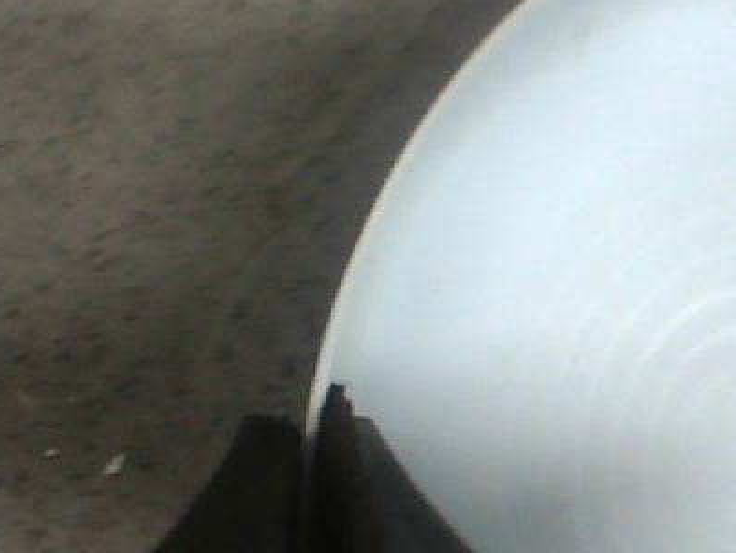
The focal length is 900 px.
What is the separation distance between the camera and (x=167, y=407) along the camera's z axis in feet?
0.667

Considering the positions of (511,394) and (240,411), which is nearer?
(511,394)

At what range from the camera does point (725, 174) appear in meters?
0.167

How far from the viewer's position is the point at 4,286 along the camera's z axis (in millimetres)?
197

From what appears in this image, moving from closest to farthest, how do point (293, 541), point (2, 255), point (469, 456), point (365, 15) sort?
point (293, 541), point (469, 456), point (2, 255), point (365, 15)

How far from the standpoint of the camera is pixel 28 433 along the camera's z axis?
0.195 metres

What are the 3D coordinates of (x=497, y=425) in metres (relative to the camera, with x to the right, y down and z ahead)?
(0.022, 0.025, 0.153)

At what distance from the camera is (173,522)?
0.659 ft

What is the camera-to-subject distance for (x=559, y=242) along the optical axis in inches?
6.15

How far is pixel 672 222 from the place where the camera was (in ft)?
0.538

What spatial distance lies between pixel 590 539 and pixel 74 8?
160 millimetres

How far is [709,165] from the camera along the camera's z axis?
0.544ft

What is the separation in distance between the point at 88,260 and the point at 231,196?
3.6 cm

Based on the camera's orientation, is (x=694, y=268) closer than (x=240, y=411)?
Yes

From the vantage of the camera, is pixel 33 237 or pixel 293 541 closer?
pixel 293 541

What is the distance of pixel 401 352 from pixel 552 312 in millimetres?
29

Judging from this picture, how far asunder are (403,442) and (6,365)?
0.327 ft

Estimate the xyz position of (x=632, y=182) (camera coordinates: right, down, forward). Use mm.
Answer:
(46, -16, 161)

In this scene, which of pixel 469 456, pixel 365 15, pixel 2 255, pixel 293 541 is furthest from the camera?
pixel 365 15

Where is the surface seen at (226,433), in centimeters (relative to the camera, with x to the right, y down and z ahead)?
(-3.3, 3.6, 20.6)

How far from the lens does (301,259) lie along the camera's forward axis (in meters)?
0.215

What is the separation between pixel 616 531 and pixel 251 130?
0.120m

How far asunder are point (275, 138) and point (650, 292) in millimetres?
97
